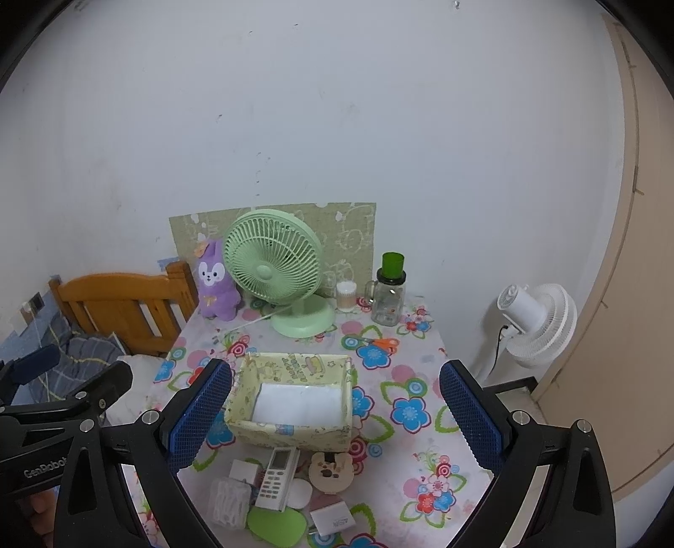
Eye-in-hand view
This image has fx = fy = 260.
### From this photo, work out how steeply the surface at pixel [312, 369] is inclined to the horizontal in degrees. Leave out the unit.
83

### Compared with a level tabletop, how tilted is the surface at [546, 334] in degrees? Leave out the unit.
61

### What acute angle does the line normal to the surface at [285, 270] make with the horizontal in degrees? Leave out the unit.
8

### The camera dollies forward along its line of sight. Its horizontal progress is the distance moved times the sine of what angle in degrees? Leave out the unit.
60

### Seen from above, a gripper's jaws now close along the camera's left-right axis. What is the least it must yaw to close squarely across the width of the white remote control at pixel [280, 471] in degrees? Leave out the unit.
9

